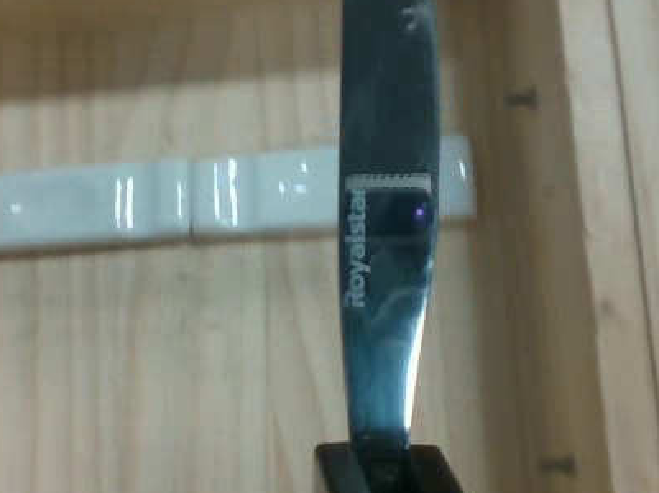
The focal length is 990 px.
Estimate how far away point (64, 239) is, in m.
0.411
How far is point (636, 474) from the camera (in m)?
0.285
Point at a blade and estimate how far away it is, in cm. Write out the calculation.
Location: (390, 82)
Edge pixels: (341, 186), (436, 187)
Size in pixels = sqrt((436 - 341)^2 + (187 - 186)^2) = 95 px
Real size ≈ 1.6 cm
Depth = focal length * real size / size in pixels = 990 * 1.6 / 95 = 16.7 cm
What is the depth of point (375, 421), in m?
0.178
